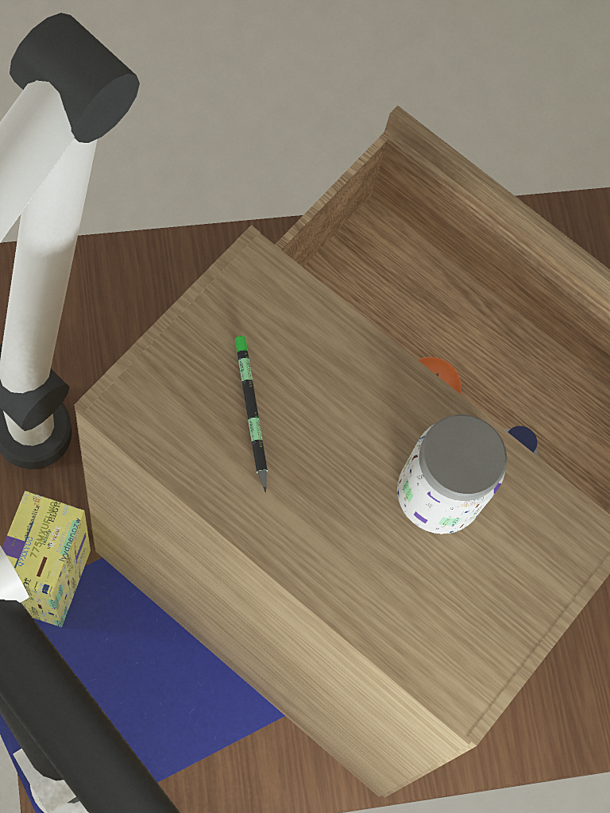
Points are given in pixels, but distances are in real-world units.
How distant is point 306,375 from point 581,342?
327 millimetres

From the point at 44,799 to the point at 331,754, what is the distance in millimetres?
373

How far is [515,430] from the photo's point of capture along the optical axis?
133.8 cm

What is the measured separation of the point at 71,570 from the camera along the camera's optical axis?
1.575 metres

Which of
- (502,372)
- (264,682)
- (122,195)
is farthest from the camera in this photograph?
(122,195)

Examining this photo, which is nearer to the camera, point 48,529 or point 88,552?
point 48,529

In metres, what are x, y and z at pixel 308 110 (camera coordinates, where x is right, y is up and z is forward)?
(0.007, 0.597, 2.921)

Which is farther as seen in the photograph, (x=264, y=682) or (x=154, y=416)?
(x=264, y=682)

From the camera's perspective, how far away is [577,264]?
1.355 m

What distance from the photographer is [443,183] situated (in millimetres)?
1394

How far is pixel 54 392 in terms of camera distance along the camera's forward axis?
1552mm

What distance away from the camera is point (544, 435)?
1.438 meters

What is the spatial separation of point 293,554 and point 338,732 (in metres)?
0.368

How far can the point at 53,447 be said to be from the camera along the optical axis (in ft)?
5.545

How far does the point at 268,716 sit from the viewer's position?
1.644 m

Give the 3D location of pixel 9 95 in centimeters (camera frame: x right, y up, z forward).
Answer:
(-58.4, 61.5, 286.3)

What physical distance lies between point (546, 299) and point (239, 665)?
0.533 meters
